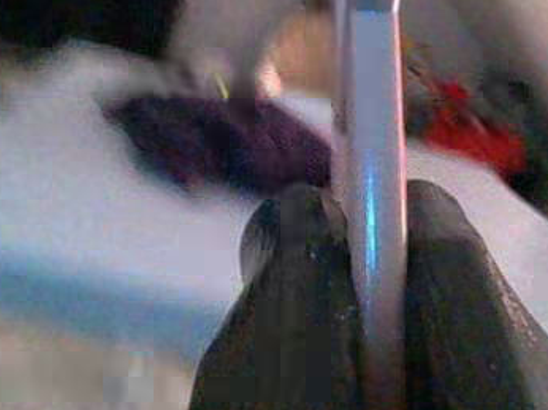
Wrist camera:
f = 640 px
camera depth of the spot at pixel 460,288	7 cm.
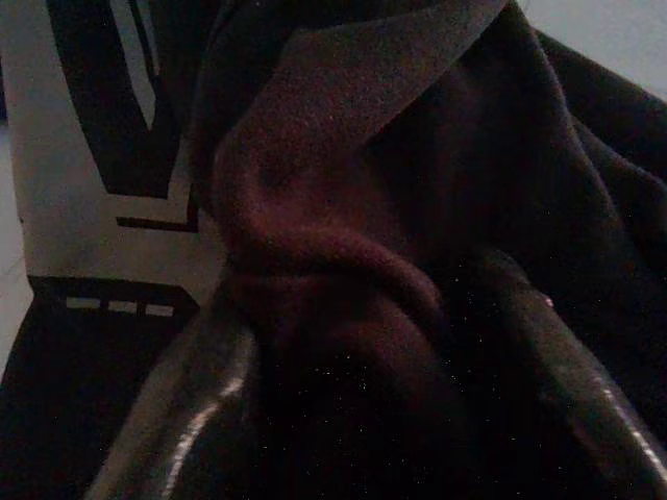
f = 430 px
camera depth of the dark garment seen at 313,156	8 cm.
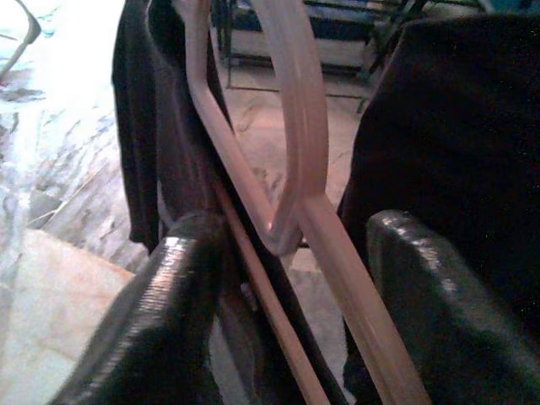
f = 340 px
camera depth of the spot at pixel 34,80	116 cm.
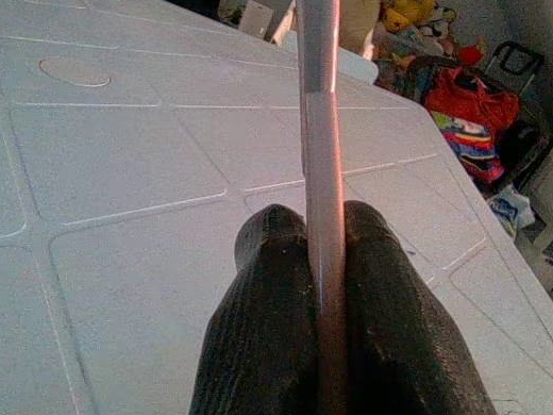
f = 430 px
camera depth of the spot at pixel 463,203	38 cm.
